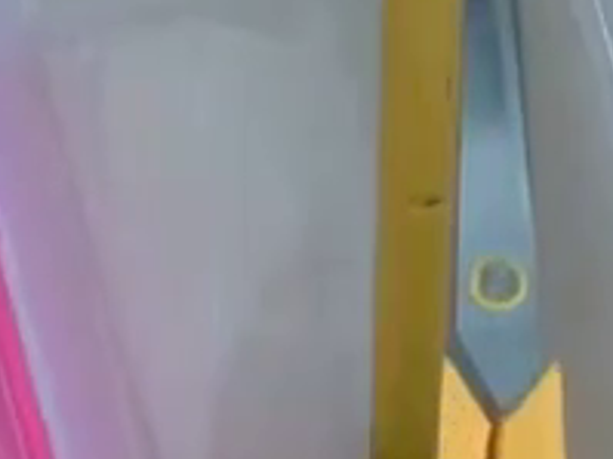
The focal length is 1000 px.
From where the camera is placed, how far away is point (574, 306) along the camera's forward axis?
206 mm

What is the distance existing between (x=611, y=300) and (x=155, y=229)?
9.5cm

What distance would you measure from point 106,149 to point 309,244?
0.046 m

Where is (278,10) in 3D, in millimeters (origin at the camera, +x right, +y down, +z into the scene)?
(-6, -44, 213)

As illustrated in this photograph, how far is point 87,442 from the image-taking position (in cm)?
18.4

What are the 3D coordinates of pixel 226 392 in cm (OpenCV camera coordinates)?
(-1.7, 3.4, 20.3)

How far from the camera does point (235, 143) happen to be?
0.211 metres

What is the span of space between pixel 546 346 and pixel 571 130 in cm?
4.6

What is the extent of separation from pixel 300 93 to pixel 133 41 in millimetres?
36

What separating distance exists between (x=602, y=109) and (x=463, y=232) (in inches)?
1.53

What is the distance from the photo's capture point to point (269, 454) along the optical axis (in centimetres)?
20.1

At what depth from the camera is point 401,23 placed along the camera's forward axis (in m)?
0.091

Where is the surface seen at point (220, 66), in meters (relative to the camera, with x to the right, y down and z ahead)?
(-0.018, -0.033, 0.212)

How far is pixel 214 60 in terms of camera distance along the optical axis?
0.696ft

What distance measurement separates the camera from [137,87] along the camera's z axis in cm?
21.0

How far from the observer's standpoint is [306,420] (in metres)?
0.202

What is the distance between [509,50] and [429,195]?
128mm

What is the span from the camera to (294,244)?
0.682 ft
